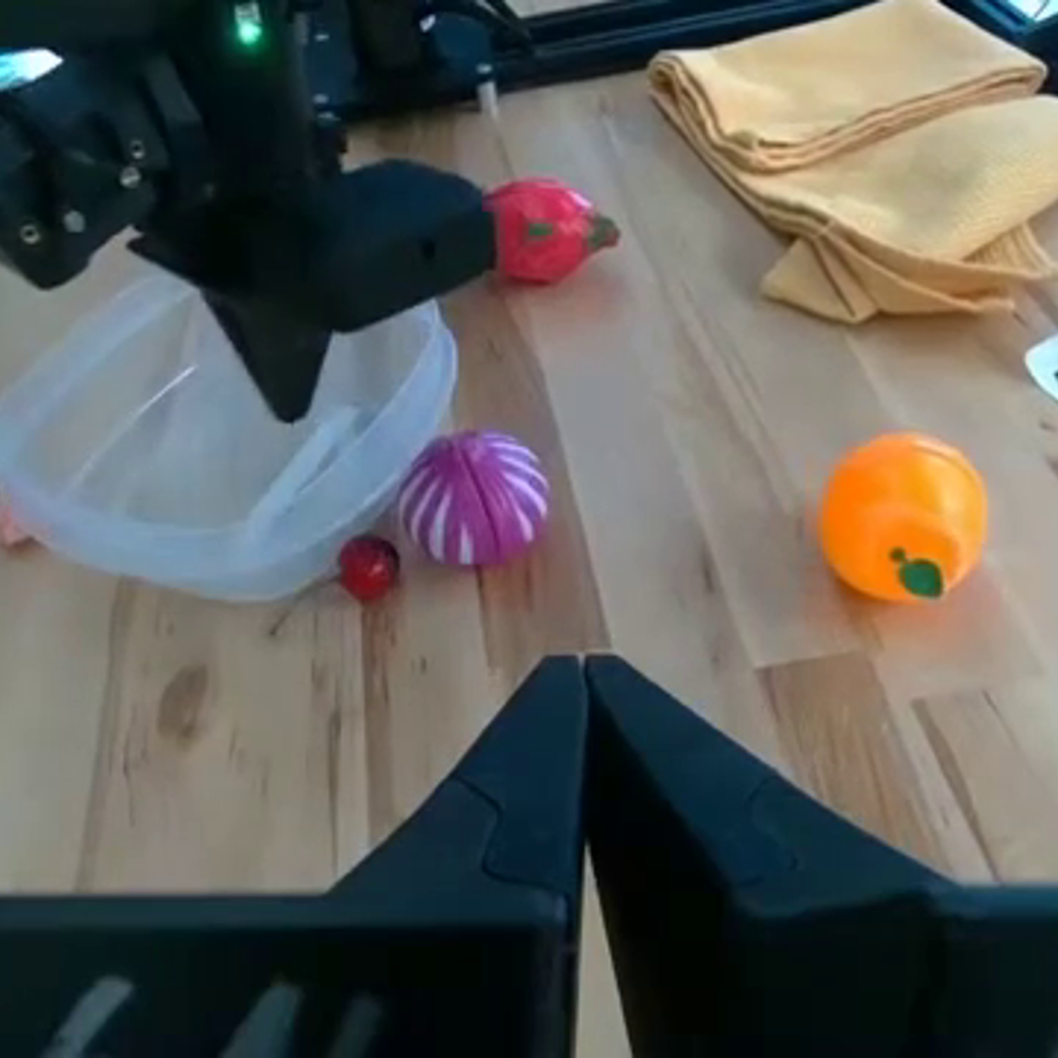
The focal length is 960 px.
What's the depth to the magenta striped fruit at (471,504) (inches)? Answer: 14 in
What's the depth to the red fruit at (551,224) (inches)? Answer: 18 in
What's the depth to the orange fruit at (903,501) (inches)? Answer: 12 in
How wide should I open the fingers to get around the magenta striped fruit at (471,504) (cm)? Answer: 5 cm
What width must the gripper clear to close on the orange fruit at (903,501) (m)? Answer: 0.05 m
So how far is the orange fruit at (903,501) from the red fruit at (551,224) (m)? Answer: 0.23 m
